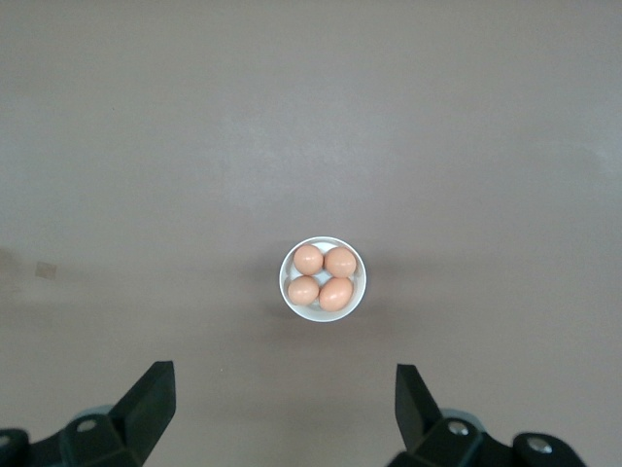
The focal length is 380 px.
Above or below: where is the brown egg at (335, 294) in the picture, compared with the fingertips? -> Above.
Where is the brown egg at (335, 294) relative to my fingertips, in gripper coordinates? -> Right 4.5 centimeters / down 6.2 centimeters / forward 34.8 centimeters.
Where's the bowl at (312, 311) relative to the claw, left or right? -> Right.
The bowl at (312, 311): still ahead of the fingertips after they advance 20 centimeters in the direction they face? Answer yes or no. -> Yes.
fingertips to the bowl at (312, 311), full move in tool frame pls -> Right 1.3 centimeters / down 9.1 centimeters / forward 36.1 centimeters.
